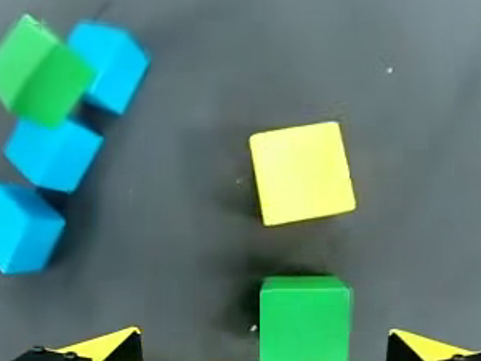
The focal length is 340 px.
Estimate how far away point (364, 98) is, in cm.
13.9
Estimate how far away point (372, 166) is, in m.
0.137
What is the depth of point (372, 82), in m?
0.139
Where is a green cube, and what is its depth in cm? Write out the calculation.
Pixel: (303, 324)
Endpoints: (258, 324), (350, 324)
Span in pixels = 350 - 258 = 92 px
Actual span ≈ 3.0 cm
Distance = focal length × actual span / span in pixels = 340 × 3.0 / 92 = 11.1 cm
